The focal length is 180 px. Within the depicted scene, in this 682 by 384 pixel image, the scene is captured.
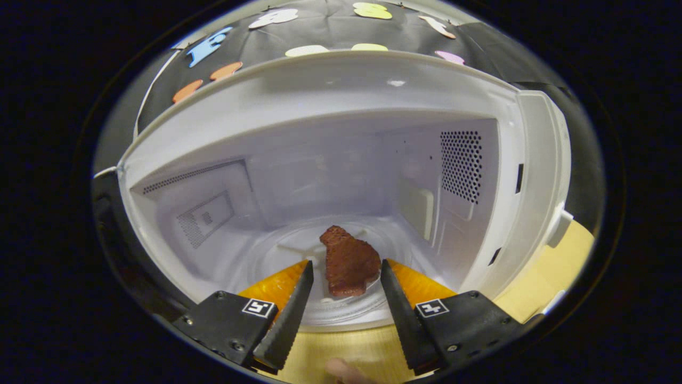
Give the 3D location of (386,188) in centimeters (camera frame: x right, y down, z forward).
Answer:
(8.1, -1.7, 30.8)

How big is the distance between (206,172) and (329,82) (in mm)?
239

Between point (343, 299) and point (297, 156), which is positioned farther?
point (297, 156)

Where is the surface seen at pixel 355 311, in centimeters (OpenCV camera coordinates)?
(1.3, 13.2, 13.5)

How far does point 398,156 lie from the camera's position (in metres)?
0.236

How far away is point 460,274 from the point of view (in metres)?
0.118

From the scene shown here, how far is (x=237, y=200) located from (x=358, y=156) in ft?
0.776

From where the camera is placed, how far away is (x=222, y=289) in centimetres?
14.7

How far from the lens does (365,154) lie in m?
0.292

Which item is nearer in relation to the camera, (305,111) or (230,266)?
(305,111)

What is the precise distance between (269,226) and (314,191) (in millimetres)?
122

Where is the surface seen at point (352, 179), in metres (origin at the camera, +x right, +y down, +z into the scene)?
(0.019, -0.034, 0.309)

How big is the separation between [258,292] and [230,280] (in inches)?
5.88

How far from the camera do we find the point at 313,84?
0.052 meters

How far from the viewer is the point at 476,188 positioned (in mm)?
100

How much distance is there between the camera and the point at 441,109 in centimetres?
5.8

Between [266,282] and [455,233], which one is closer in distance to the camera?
[266,282]

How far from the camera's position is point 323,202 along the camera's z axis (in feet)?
1.055

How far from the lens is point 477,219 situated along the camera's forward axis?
10.0cm

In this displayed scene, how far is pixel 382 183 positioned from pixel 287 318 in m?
0.286

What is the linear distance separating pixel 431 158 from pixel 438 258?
12.3 cm

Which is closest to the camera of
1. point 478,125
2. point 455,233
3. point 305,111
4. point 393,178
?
point 305,111

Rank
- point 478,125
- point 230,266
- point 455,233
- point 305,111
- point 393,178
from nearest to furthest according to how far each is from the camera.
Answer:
point 305,111 < point 478,125 < point 455,233 < point 230,266 < point 393,178
